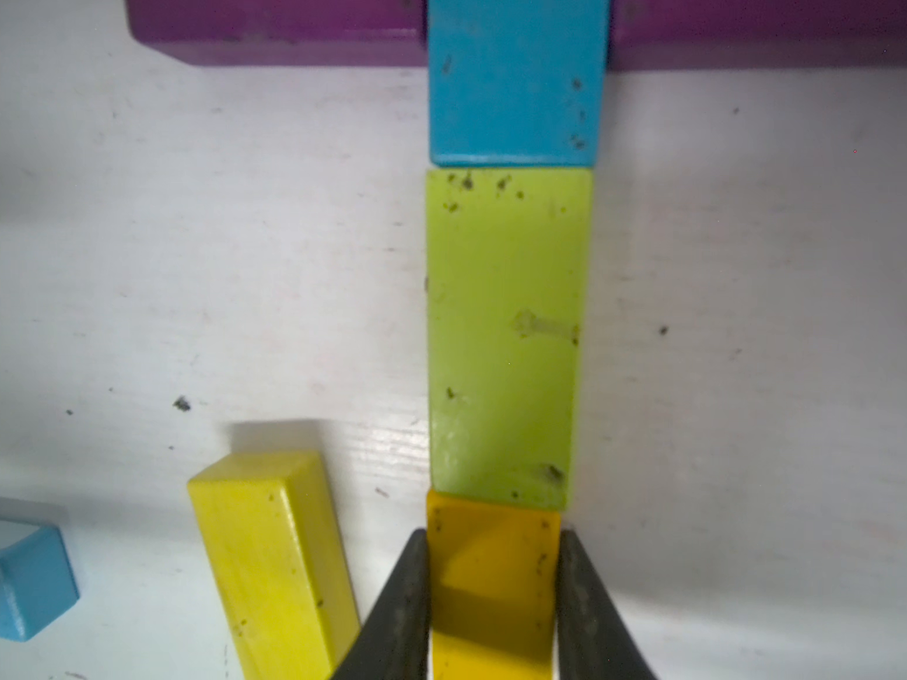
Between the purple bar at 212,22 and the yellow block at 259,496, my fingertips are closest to the yellow block.
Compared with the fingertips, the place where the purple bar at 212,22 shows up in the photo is higher.
